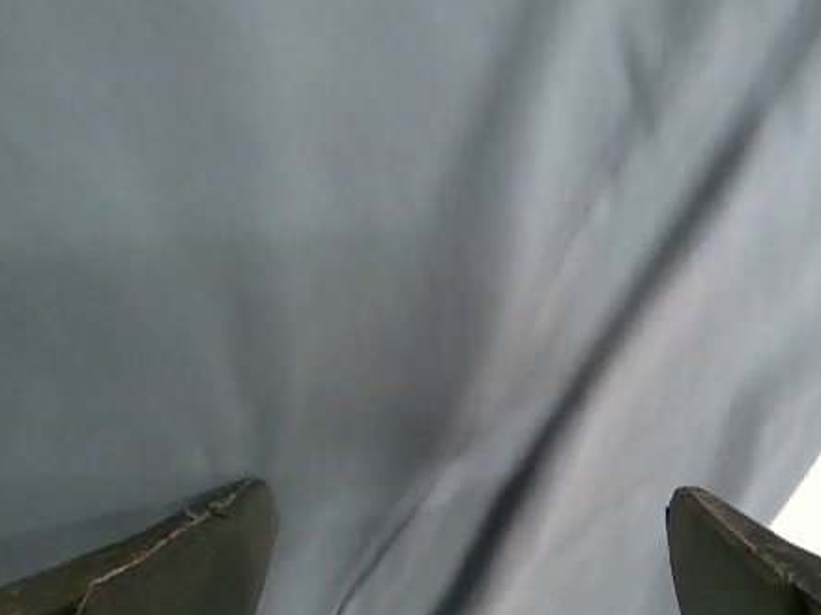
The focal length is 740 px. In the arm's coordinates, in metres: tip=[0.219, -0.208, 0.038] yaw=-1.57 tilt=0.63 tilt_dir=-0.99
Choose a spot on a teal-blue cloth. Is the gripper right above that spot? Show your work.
Teal-blue cloth: at (374, 206)
Spot straight below the gripper: (413, 445)
Gap right in the image ≈ -0.006 m
Gap up in the image ≈ 0.055 m
Image right, in the arm's axes = (cos(yaw), sin(yaw)) = (cos(-1.57), sin(-1.57)) = (0.001, -1.000)
Image up, in the arm's axes = (-sin(yaw), cos(yaw)) = (1.000, 0.001)
Move = gap right * image right + gap up * image up = -0.006 * (0.001, -1.000) + 0.055 * (1.000, 0.001) = (0.055, 0.006) m
Goal = tip + move = (0.219, -0.208) + (0.055, 0.006) = (0.274, -0.202) m
Length of the move = sqrt(0.055^2 + 0.006^2) = 0.055 m
Lined up (within 0.02 m)? 0.055 >= 0.02, so no
